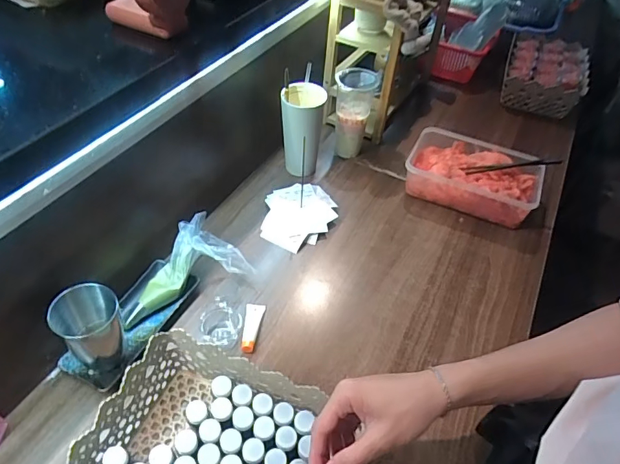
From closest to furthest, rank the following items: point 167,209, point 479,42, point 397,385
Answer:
1. point 397,385
2. point 167,209
3. point 479,42

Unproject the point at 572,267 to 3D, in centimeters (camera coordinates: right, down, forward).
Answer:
(120.5, 16.5, 206.6)

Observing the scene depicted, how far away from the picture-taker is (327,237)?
84.1 centimetres

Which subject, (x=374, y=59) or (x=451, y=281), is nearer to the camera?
(x=451, y=281)

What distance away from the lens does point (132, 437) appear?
581 millimetres

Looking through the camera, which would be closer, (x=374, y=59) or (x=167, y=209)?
(x=167, y=209)

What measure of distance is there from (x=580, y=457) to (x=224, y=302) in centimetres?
50.3

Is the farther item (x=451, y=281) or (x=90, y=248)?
(x=451, y=281)

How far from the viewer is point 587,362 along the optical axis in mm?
432

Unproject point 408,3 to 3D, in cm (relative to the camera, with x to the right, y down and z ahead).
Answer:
(19.9, -46.1, 90.7)

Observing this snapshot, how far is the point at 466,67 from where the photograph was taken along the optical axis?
4.378ft

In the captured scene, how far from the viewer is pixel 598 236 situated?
204.6 centimetres

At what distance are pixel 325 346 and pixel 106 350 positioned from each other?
31.0 centimetres

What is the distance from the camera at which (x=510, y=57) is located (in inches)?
51.27

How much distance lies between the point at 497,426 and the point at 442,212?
1.578 ft

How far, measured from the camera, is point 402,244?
0.850 metres

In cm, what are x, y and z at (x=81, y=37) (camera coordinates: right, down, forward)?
(-29.3, -25.0, 57.7)

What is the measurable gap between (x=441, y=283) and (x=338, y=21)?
61.7 centimetres

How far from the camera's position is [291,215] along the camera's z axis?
0.853 m

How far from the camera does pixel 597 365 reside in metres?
0.428

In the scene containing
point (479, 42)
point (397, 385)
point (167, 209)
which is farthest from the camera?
point (479, 42)

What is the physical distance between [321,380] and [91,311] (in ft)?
1.091

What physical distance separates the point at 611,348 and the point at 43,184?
0.600 metres
